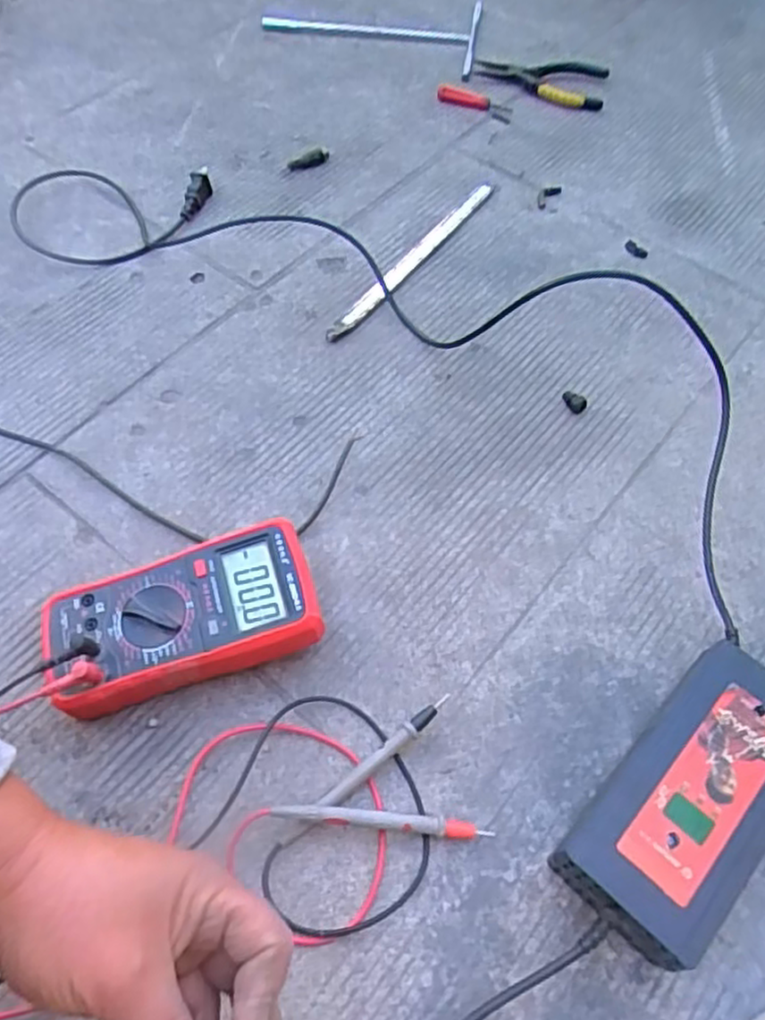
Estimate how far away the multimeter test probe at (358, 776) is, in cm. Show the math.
Edges: (281, 817), (438, 819)
Physical size across the line of sight ~ 10.2 cm
Size in the image = sqrt((438 - 281)**2 + (819 - 817)**2) = 157 px
Focal length ~ 710 px
Distance = focal length * physical size / size in the image = 710 * 10.2 / 157 = 46.1 cm
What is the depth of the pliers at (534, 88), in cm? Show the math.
Edges: (476, 75), (599, 98)
Physical size across the line of sight ~ 15.8 cm
Size in the image = sqrt((599 - 476)**2 + (98 - 75)**2) = 125 px
Distance = focal length * physical size / size in the image = 710 * 15.8 / 125 = 89.7 cm
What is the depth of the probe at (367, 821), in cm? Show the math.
Edges: (273, 807), (494, 835)
Physical size across the line of sight ~ 14.0 cm
Size in the image = sqrt((494 - 273)**2 + (835 - 807)**2) = 223 px
Distance = focal length * physical size / size in the image = 710 * 14.0 / 223 = 44.6 cm
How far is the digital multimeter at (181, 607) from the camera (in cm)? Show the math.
Edges: (42, 656), (309, 567)
Physical size across the line of sight ~ 19.6 cm
Size in the image = sqrt((309 - 42)**2 + (656 - 567)**2) = 281 px
Distance = focal length * physical size / size in the image = 710 * 19.6 / 281 = 49.5 cm
